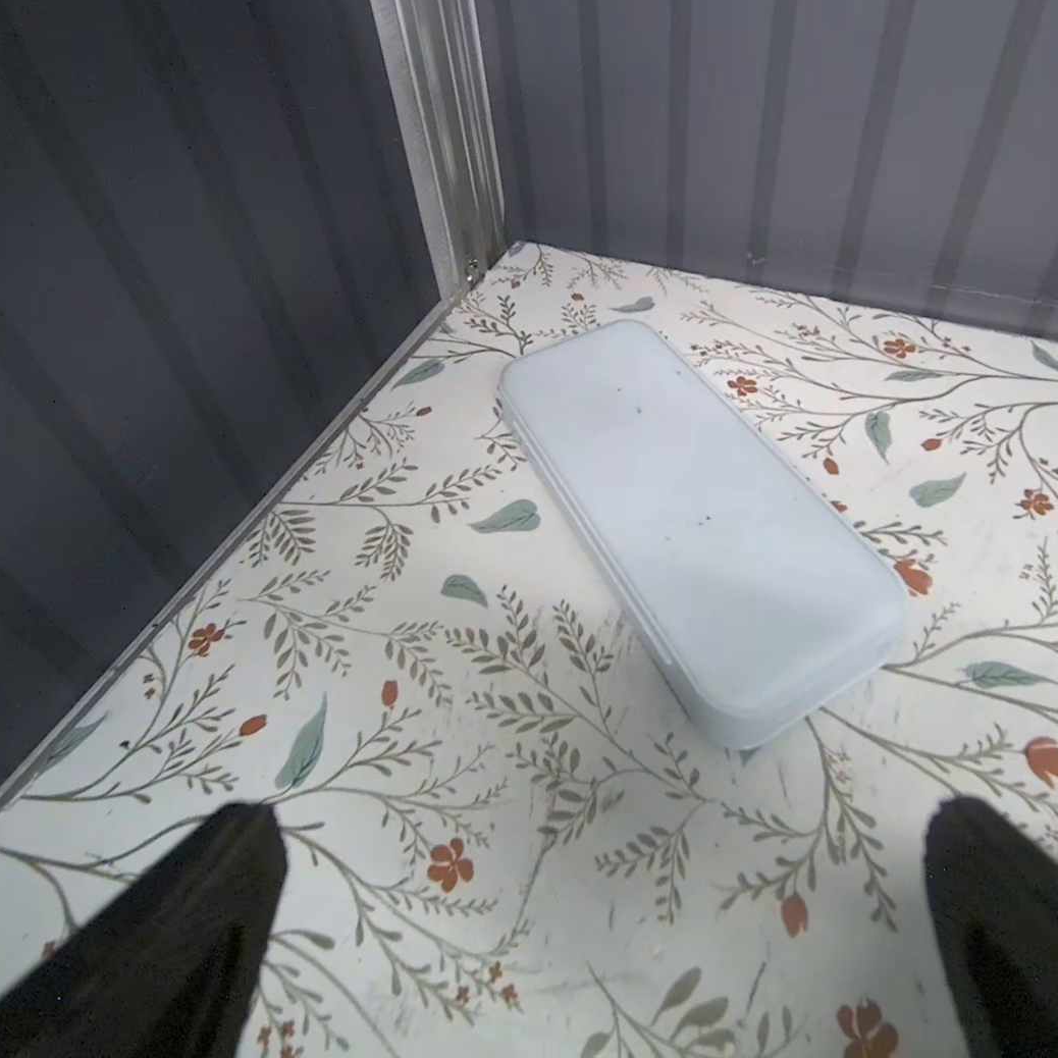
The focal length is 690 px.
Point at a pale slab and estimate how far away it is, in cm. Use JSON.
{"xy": [695, 523], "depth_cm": 27.2}
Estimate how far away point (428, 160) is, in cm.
46.5
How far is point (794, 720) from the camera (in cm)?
23.9
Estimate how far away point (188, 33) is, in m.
0.30
